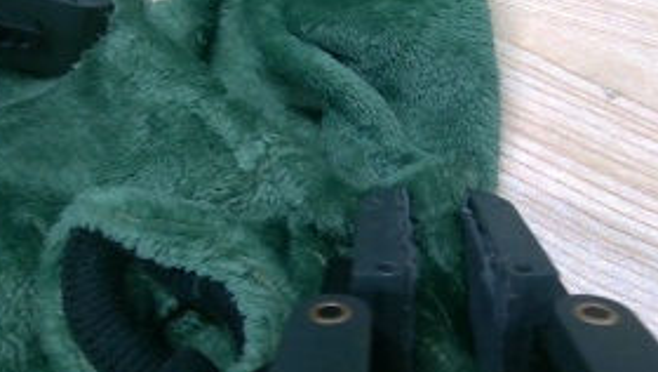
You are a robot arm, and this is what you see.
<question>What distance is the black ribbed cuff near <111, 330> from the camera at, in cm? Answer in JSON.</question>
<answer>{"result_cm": 8.2}</answer>
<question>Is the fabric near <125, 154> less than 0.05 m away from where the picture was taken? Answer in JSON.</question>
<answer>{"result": false}</answer>
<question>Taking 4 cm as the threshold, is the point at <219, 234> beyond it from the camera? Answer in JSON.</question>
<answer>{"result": true}</answer>
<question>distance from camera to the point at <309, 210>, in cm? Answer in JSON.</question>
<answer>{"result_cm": 9.1}</answer>
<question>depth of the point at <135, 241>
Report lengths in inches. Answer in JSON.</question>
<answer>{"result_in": 3.4}</answer>
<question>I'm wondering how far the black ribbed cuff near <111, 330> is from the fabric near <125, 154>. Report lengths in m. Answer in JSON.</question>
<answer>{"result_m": 0.036}</answer>
